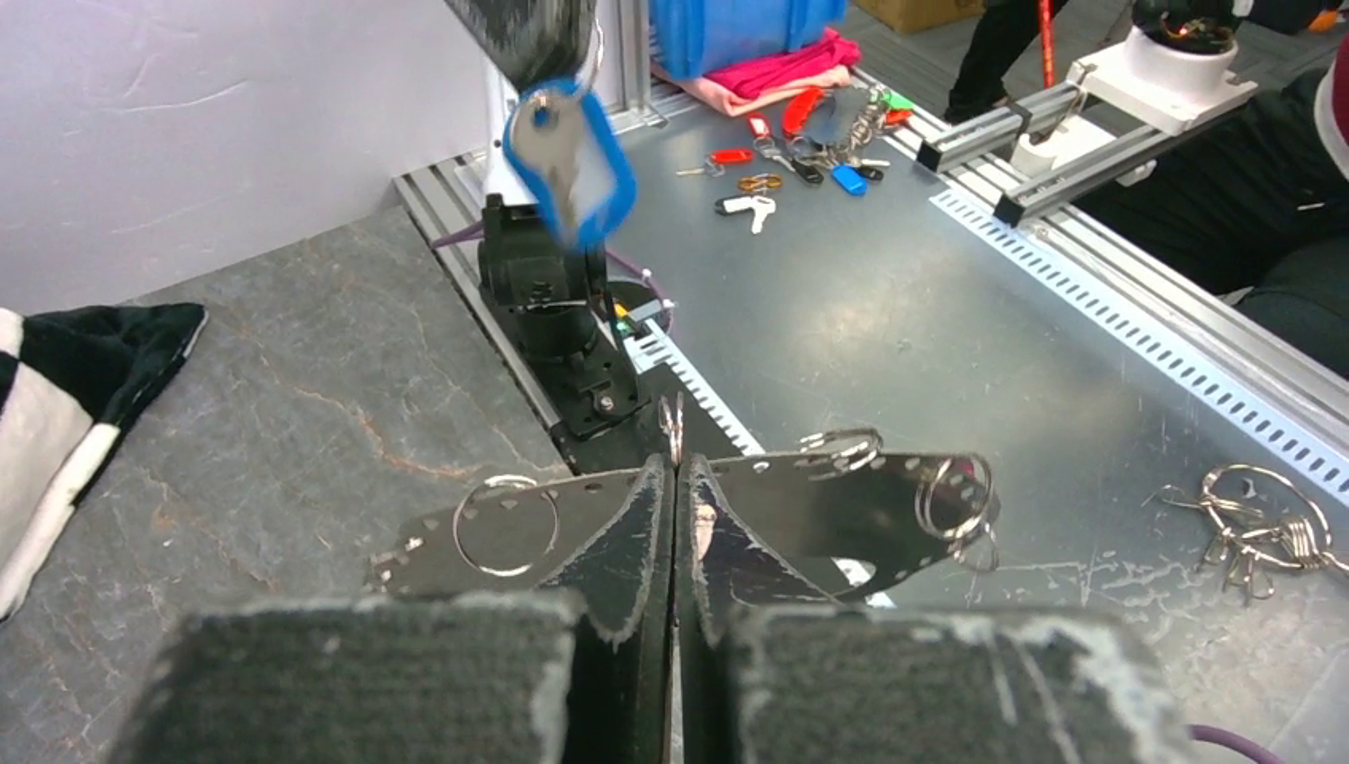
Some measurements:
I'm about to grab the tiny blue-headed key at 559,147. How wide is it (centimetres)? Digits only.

1.9

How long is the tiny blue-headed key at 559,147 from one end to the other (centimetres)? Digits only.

2.9

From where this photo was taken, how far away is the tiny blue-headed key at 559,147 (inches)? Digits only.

5.0

